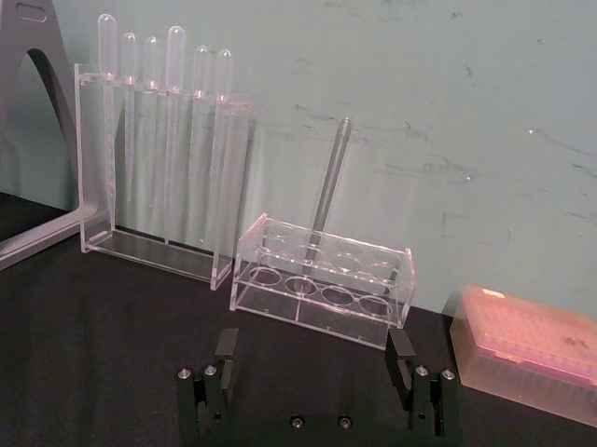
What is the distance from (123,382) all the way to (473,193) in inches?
13.17

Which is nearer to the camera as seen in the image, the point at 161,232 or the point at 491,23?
the point at 491,23

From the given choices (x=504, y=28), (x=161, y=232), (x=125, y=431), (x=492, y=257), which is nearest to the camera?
(x=125, y=431)

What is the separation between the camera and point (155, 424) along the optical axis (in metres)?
0.226

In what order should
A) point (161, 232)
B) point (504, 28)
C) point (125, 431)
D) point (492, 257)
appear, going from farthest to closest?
1. point (161, 232)
2. point (492, 257)
3. point (504, 28)
4. point (125, 431)

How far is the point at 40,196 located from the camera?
0.476 m

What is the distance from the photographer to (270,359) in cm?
29.3

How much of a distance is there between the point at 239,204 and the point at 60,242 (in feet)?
0.644

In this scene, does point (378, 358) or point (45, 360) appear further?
point (378, 358)

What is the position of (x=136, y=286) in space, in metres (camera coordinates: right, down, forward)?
(-0.152, 0.060, 0.348)

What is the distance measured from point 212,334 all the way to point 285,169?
0.591ft

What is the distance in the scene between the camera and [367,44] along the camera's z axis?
1.071ft

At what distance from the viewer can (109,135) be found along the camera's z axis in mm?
375

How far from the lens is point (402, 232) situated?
0.379m

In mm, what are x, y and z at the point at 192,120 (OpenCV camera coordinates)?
(-110, -110, 389)

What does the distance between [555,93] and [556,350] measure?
212 millimetres

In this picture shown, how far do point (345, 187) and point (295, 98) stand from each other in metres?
0.102

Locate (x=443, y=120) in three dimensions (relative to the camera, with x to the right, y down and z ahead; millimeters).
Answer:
(135, -94, 334)

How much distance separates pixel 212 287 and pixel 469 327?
0.239 m

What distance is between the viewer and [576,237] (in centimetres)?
34.3

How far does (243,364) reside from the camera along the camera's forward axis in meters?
0.285

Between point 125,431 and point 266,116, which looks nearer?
point 125,431

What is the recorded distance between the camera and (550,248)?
1.151 feet
